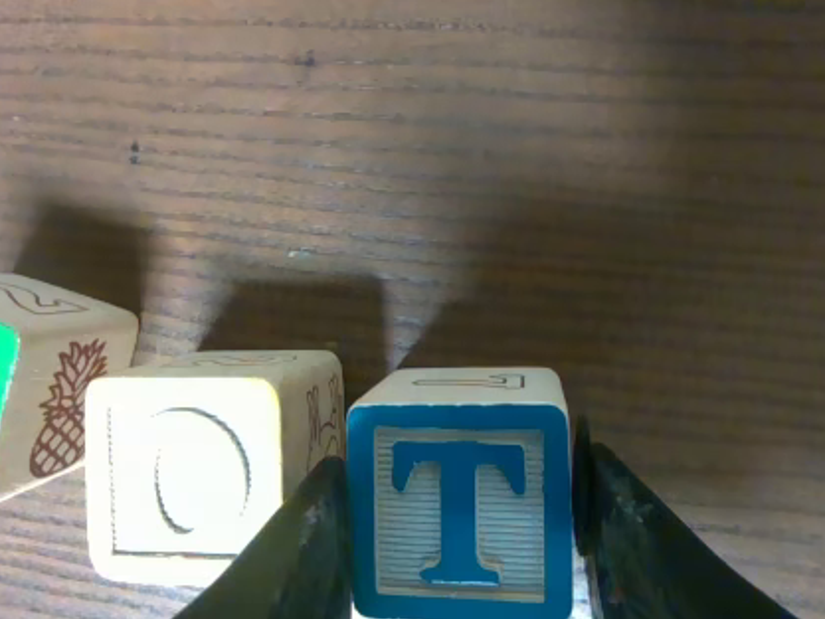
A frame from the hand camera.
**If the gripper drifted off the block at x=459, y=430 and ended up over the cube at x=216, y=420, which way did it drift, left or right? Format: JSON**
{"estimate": "left"}

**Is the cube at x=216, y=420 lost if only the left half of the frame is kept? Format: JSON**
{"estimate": "no"}

